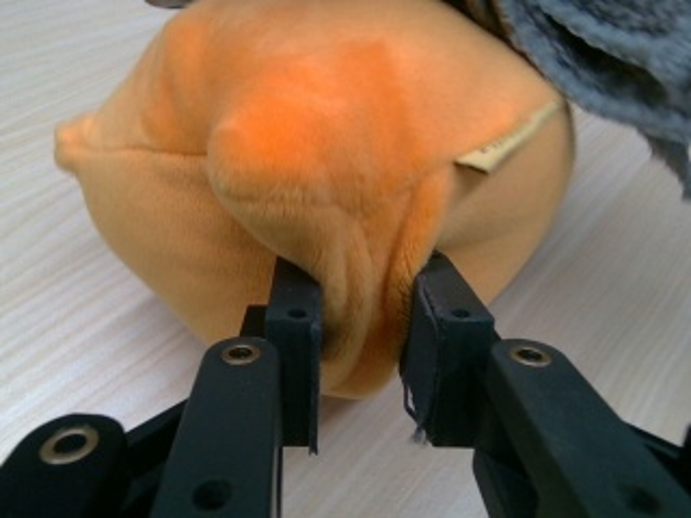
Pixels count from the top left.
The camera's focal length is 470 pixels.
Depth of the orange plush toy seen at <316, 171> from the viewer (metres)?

0.093m

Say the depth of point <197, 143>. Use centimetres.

10.9cm

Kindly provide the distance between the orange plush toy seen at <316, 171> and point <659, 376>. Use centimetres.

15.7cm

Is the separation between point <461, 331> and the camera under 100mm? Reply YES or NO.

YES

